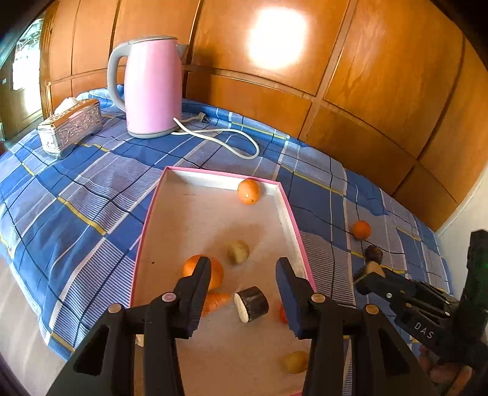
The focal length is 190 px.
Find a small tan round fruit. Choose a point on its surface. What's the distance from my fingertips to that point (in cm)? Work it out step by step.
Where the fingertips would meet: at (242, 260), depth ≈ 13.1 cm
Small tan round fruit: at (238, 250), depth ≈ 20.6 cm
Ahead = object depth - fingertip depth = 20.6 - 13.1 = 7.5 cm
Right of the fingertips ≈ -0.5 cm
Down from the fingertips ≈ 0.8 cm
Straight-line distance = sqrt(ahead^2 + right^2 + down^2) = sqrt(7.5^2 + (-0.5)^2 + 0.8^2) = 7.6 cm
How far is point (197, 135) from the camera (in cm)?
32.5
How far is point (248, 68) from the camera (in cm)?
38.9
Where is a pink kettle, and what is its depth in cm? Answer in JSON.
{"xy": [153, 70], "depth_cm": 26.5}
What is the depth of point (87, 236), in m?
0.182
